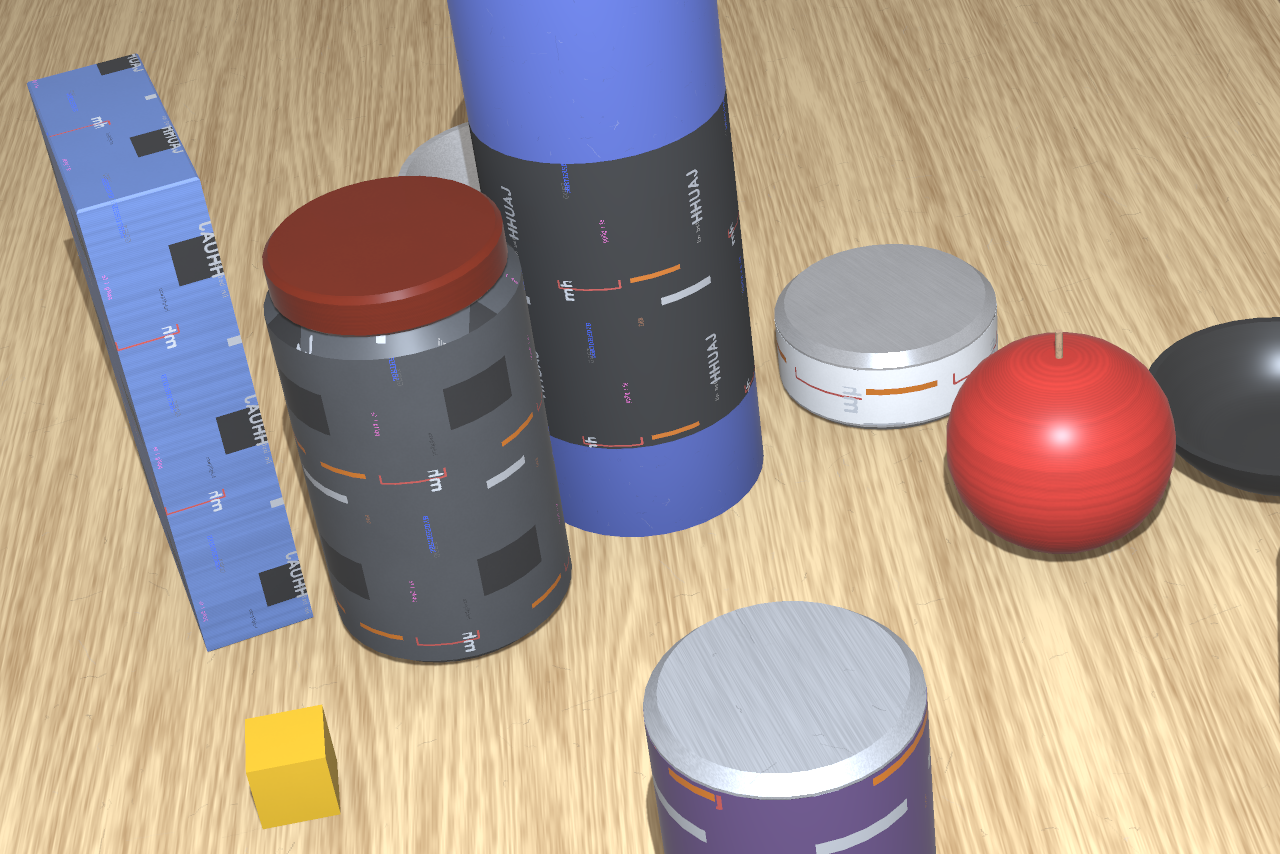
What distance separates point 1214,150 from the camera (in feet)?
3.28

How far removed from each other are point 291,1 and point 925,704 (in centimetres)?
77.3

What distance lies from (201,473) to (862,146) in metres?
0.40

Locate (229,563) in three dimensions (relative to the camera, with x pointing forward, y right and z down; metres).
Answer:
(0.781, -0.141, 0.047)

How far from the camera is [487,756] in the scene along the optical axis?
73.9cm

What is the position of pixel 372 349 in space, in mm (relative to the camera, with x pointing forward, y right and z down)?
(700, -83, -24)

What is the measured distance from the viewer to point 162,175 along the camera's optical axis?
0.71 meters

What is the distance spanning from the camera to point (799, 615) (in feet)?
2.00

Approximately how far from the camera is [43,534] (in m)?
0.87

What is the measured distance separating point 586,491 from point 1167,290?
26.3 cm

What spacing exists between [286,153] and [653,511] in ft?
1.21

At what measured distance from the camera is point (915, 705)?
57.9 centimetres

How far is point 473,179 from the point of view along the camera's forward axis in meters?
0.94

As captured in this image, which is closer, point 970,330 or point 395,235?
point 395,235

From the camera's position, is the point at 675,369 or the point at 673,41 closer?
the point at 673,41

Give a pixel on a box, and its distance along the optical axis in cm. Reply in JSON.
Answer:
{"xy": [173, 345], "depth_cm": 73.0}

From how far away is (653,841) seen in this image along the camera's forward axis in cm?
70.0

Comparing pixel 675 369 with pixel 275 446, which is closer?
pixel 675 369

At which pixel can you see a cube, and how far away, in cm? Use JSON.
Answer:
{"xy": [292, 766], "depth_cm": 71.1}
